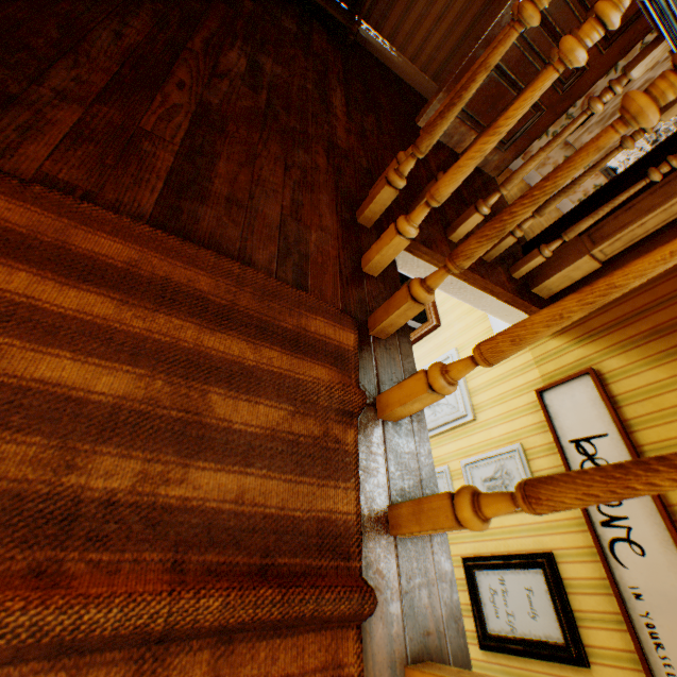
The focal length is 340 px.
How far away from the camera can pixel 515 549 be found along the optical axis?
246cm

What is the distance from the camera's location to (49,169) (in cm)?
93

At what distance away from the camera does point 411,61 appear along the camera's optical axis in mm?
3692

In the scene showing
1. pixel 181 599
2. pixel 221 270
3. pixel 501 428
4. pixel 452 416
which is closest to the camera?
pixel 181 599

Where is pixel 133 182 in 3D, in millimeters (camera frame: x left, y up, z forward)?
(641, 488, 1064)

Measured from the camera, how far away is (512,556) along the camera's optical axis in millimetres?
2442

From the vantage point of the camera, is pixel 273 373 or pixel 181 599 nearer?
pixel 181 599

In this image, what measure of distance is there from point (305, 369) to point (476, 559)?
8.55 ft

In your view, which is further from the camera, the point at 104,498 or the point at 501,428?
the point at 501,428

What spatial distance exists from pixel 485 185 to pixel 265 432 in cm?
362

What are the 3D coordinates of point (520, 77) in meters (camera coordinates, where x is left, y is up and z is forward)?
(-1.59, 2.29, 2.98)

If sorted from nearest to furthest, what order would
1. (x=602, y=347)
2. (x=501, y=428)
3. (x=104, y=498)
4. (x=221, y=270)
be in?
(x=104, y=498) → (x=221, y=270) → (x=602, y=347) → (x=501, y=428)

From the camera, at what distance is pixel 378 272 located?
1.52 metres

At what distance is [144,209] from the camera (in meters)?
1.03

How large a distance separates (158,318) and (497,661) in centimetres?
316

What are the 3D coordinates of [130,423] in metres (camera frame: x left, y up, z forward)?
(0.44, -0.18, 0.71)

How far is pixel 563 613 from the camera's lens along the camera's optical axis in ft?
6.90

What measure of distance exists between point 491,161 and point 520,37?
108 centimetres

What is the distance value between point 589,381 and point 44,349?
2855mm

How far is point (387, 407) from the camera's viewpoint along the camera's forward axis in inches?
43.4

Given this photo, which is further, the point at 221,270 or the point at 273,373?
the point at 221,270

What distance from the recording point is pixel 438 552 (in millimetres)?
998

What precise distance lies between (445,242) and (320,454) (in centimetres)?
173
